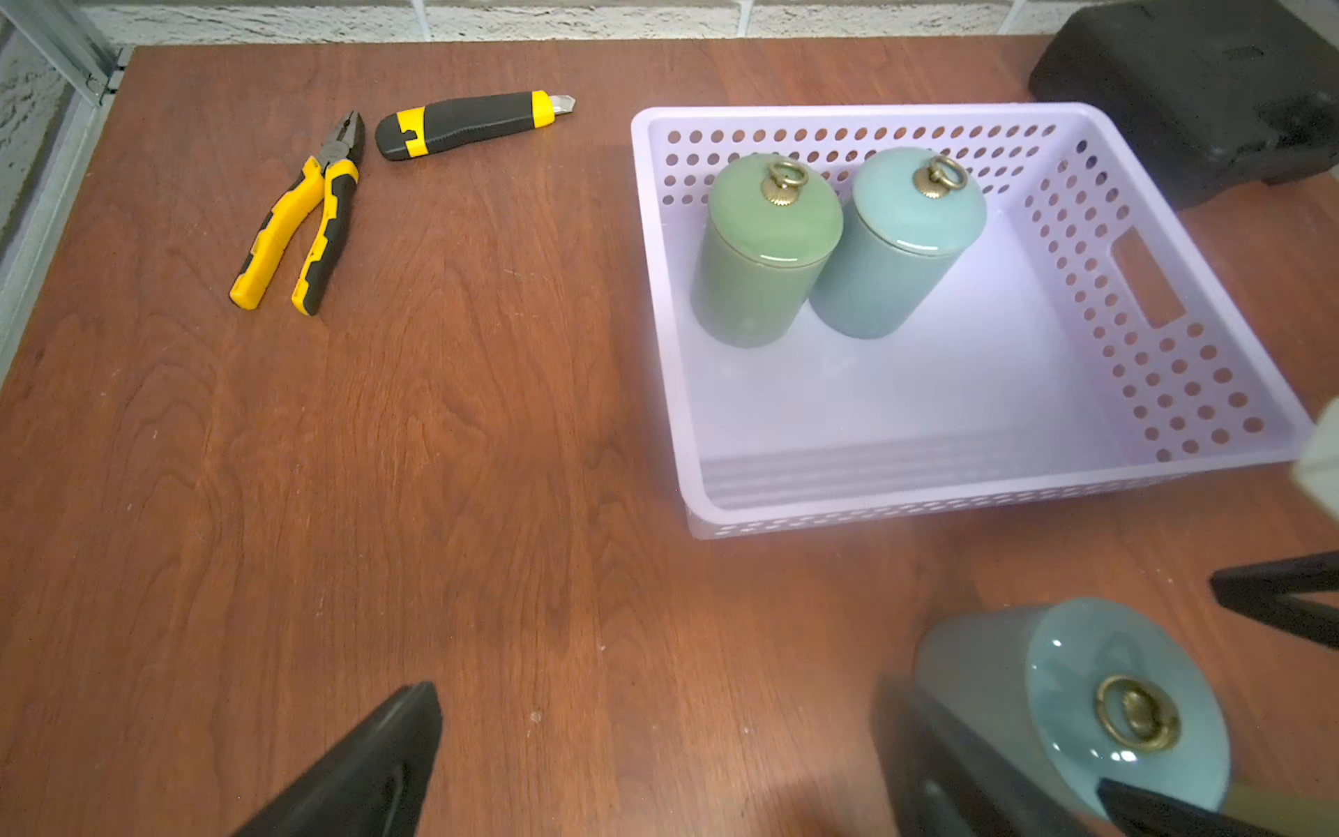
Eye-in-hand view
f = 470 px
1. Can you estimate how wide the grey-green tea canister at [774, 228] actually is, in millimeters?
It measures about 70 millimeters.
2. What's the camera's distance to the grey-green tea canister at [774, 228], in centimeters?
Somewhere near 26 centimeters.
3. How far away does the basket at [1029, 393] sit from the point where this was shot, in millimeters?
About 336 millimeters.
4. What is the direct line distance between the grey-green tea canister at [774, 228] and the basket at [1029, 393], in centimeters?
About 23 centimeters.
